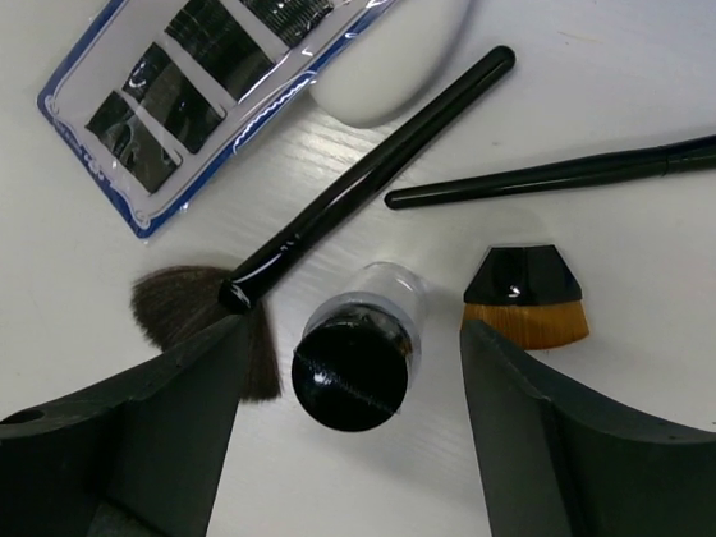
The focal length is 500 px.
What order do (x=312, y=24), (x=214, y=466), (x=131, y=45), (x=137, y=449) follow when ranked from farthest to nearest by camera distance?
(x=131, y=45), (x=312, y=24), (x=214, y=466), (x=137, y=449)

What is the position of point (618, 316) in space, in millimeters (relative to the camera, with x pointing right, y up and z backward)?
(104, -19, -197)

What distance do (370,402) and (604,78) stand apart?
0.152 meters

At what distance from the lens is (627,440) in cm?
6.0

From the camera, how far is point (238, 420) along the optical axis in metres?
0.229

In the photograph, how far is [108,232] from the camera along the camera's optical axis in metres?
0.225

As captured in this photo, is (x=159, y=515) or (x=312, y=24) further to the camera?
(x=312, y=24)

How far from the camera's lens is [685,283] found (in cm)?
19.1

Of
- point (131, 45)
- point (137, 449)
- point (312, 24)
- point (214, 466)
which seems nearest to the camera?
point (137, 449)

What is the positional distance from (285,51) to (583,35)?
0.111m

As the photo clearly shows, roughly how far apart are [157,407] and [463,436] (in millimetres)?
155

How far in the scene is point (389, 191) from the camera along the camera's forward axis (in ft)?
0.664

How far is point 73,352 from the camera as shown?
0.775 feet

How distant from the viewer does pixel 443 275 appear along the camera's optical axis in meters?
0.205

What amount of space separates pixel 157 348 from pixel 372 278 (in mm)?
103

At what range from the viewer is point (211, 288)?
0.682 ft

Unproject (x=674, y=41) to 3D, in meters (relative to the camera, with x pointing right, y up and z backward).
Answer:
(0.117, 0.084, -0.180)

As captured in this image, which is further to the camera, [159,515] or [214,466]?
[214,466]

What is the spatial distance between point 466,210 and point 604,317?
0.070m

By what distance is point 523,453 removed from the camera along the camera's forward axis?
0.287ft

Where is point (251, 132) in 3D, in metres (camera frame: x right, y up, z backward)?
(-0.041, 0.053, -0.195)

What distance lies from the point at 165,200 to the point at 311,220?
67 millimetres

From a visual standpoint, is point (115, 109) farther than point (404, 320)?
Yes
